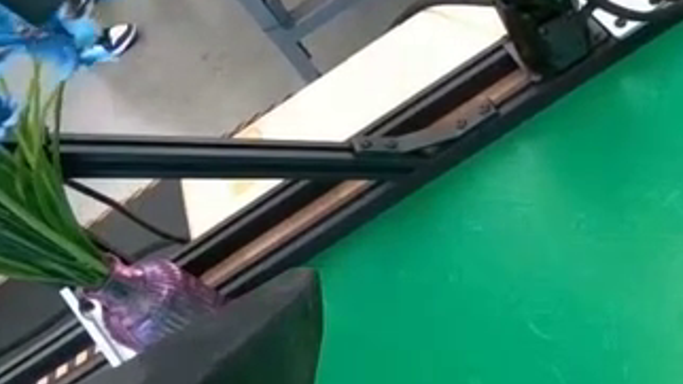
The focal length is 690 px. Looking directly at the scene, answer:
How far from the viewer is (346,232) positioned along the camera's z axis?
1.782 feet

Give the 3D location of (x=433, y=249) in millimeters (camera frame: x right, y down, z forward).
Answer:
(67, 41, 492)

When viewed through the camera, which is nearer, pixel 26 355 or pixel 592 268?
pixel 592 268

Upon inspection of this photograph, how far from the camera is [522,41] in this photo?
481 mm

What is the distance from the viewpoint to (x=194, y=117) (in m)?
2.29

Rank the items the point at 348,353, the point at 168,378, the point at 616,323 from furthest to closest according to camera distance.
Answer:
the point at 348,353
the point at 616,323
the point at 168,378

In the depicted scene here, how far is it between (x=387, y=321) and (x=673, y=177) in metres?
0.22

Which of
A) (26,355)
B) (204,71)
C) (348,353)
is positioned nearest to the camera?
(348,353)

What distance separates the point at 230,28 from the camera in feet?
8.13

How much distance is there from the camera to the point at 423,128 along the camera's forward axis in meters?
0.55

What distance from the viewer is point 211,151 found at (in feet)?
1.53

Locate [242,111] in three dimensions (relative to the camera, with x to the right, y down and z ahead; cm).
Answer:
(-28.6, -24.5, 216.9)

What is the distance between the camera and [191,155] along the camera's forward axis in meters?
0.46

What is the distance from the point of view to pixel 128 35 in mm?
2793

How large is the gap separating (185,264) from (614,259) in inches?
13.60

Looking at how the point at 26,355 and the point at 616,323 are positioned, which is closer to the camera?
the point at 616,323

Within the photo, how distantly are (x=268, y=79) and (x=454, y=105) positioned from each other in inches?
66.93

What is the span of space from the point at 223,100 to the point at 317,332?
2201 millimetres

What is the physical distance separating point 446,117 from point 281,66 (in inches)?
66.68

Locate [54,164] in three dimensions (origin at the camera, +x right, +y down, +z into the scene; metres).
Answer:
(-0.151, -0.015, 0.401)

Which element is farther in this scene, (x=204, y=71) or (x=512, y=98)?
(x=204, y=71)

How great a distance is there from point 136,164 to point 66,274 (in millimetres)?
76

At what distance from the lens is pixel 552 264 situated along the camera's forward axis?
0.43 m
